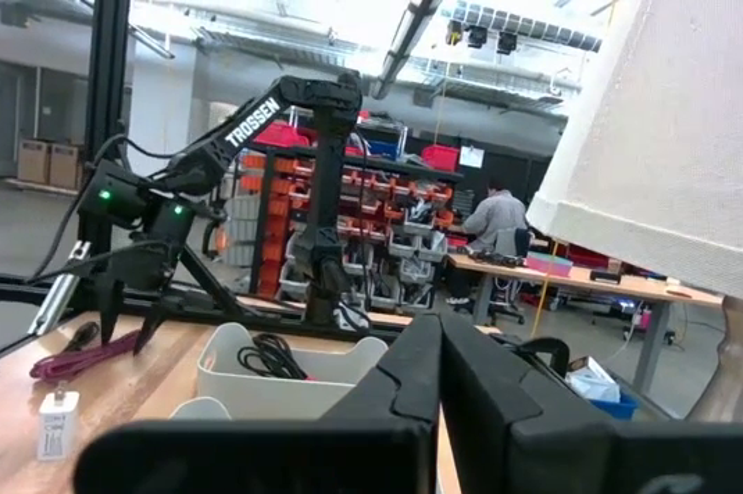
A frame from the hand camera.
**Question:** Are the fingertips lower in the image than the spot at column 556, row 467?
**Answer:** No

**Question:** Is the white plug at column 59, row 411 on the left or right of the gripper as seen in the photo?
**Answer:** Left

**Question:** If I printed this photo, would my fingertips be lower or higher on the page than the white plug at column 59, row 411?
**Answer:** Higher

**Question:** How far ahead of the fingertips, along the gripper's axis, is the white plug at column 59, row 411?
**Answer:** 204 mm

